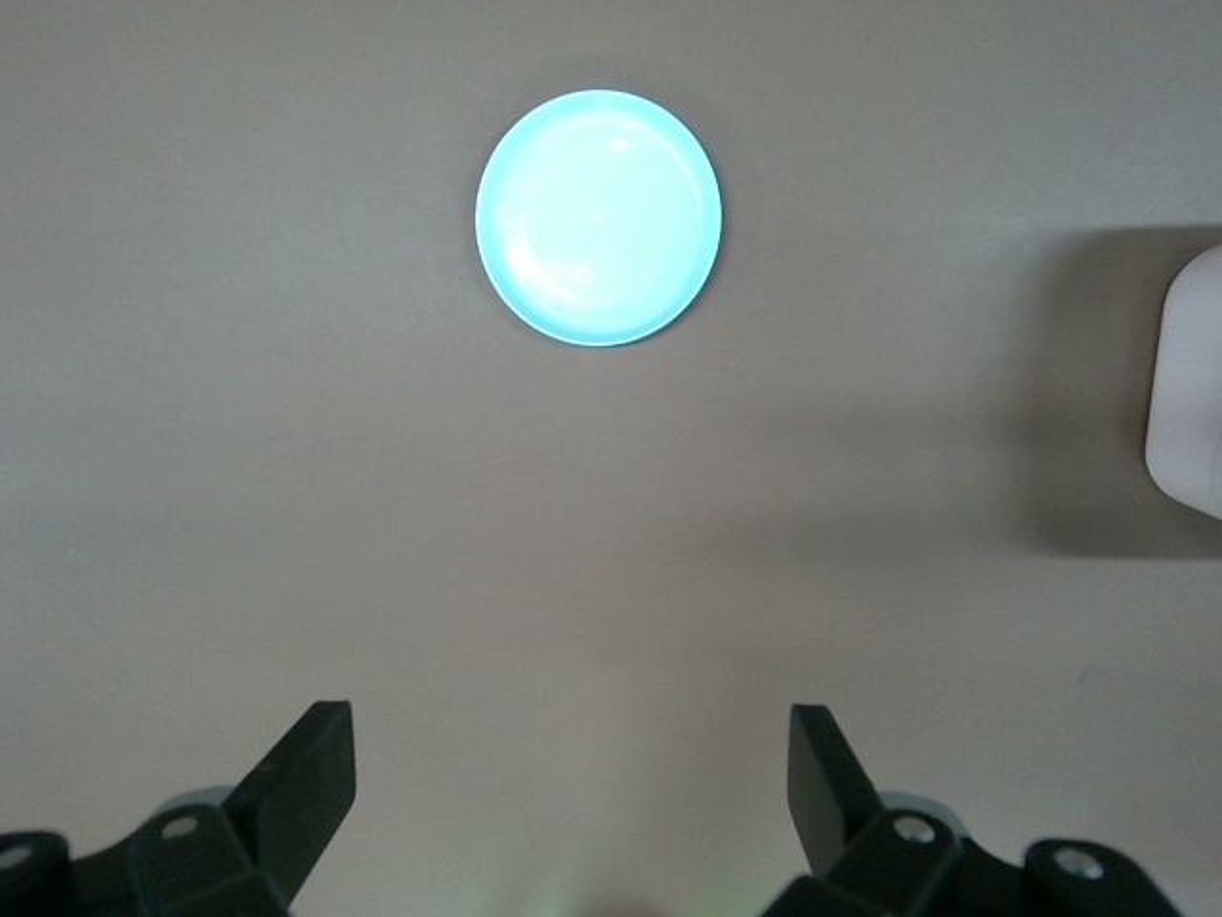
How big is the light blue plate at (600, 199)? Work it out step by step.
Real size: about 18.6 cm
Edge pixels: (598, 90), (598, 344)
Apparent size = 344 - 90 = 254 px
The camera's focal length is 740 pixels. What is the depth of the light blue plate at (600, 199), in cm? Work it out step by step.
Distance from the camera = focal length * real size / apparent size = 740 * 18.6 / 254 = 54.2 cm
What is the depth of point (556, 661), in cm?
64.2
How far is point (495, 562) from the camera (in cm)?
62.9
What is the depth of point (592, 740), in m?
0.654
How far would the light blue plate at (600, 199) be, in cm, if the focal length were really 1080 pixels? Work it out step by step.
Distance from the camera = focal length * real size / apparent size = 1080 * 18.6 / 254 = 79.1 cm
